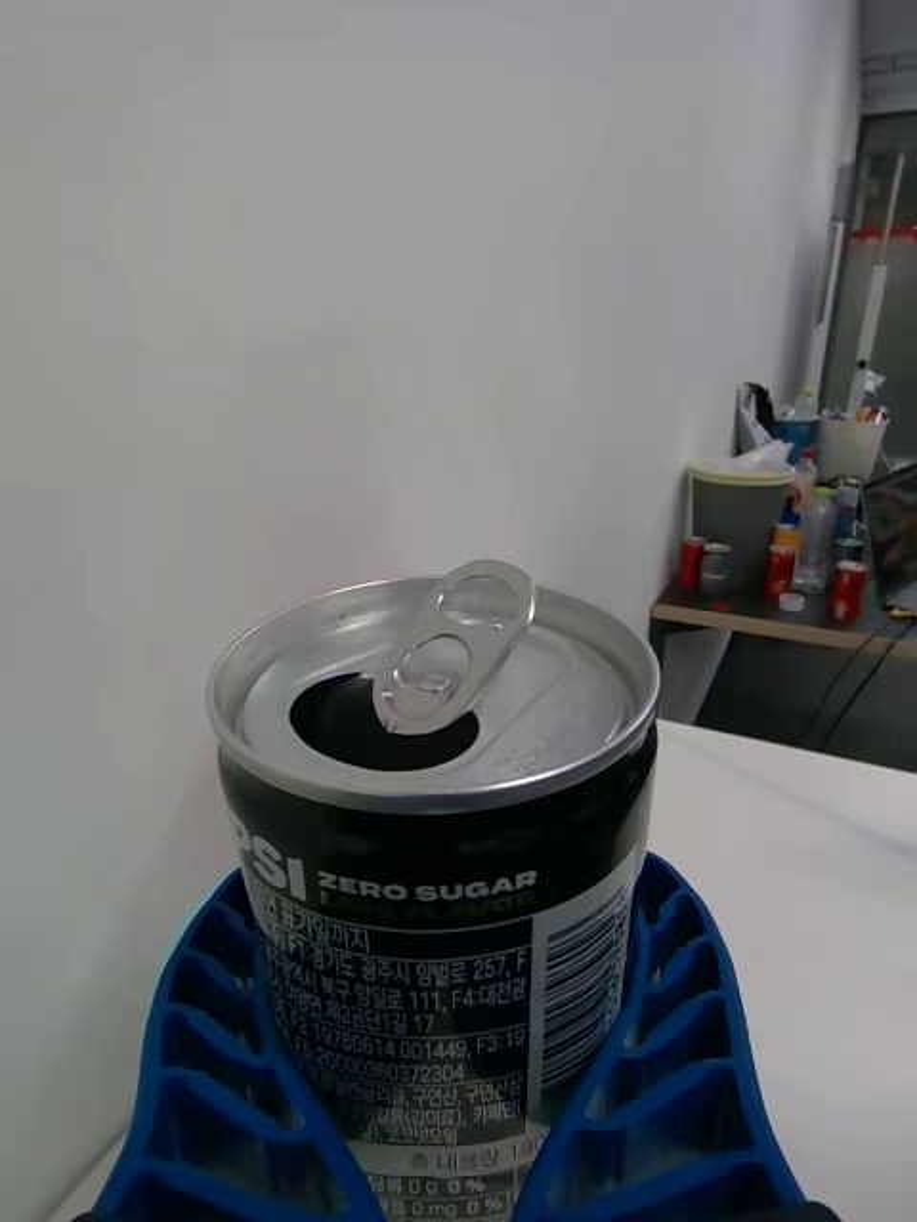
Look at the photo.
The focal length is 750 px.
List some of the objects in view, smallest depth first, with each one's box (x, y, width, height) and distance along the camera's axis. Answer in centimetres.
- red soda can: [829, 561, 38, 61]; 136.3 cm
- red soda can: [766, 544, 31, 57]; 146.5 cm
- brown wooden desk: [650, 580, 267, 83]; 148.9 cm
- gray trash bin: [690, 464, 103, 126]; 151.9 cm
- white plastic bag: [692, 437, 101, 38]; 152.6 cm
- red soda can: [678, 537, 29, 55]; 153.2 cm
- clear plastic bottle: [793, 487, 44, 107]; 153.7 cm
- clear plastic bottle: [793, 447, 25, 67]; 187.6 cm
- white plastic bucket: [818, 418, 70, 63]; 224.4 cm
- clear plastic bottle: [795, 386, 23, 34]; 245.2 cm

